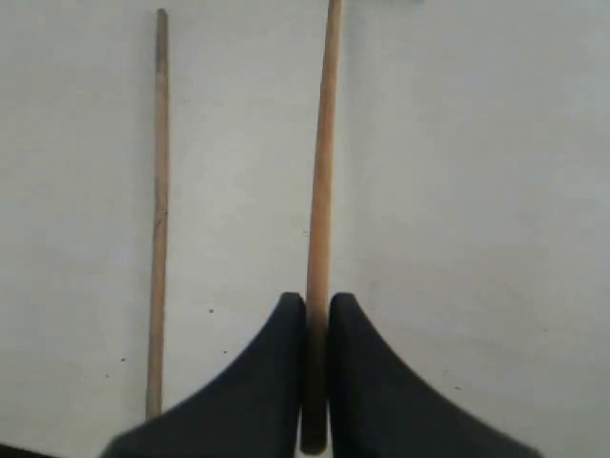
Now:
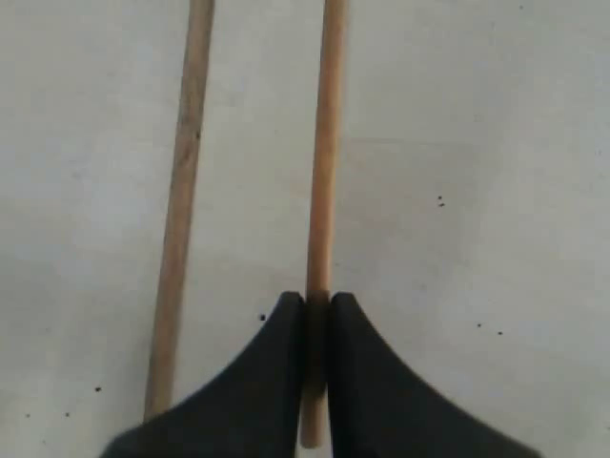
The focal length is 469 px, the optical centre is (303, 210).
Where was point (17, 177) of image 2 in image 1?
[76, 248]
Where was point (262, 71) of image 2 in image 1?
[199, 178]
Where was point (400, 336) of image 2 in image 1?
hidden
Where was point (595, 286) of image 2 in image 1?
[408, 276]
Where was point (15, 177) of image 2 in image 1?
[75, 248]
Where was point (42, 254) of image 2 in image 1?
[88, 287]
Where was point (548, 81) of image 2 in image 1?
[359, 163]
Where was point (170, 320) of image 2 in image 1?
[156, 318]
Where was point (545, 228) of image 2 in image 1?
[370, 244]
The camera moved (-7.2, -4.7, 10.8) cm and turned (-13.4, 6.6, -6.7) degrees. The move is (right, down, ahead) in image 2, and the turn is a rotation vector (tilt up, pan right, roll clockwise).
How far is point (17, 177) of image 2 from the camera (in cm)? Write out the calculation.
Match in image 1: (76, 248)
Lens distortion: small
With the camera's turn undone = (76, 248) rotated by (13.4, -6.6, 6.7) degrees = (4, 104)
Parallax in y = 104 - 177 = -73 px
Pixels from centre = 104 - 210 = -106 px
Depth = (focal length * move down - pixels from centre * move ahead) / parallax = (469 * (-4.7) - (-106) * 10.8) / (-73) = (-2204.3 - (-1144.8)) / (-73) = -1059.5 / (-73) = 14.5 cm
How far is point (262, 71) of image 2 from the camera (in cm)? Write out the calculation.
Match in image 1: (199, 178)
Lens distortion: small
With the camera's turn undone = (199, 178) rotated by (13.4, -6.6, 6.7) degrees = (145, 44)
Parallax in x = 145 - 262 = -117 px
Pixels from centre = 145 - 303 = -158 px
Depth = (focal length * move right - pixels from centre * move ahead) / parallax = (469 * (-7.2) - (-158) * 10.8) / (-117) = (-3376.8 - (-1706.4)) / (-117) = -1670.4 / (-117) = 14.3 cm
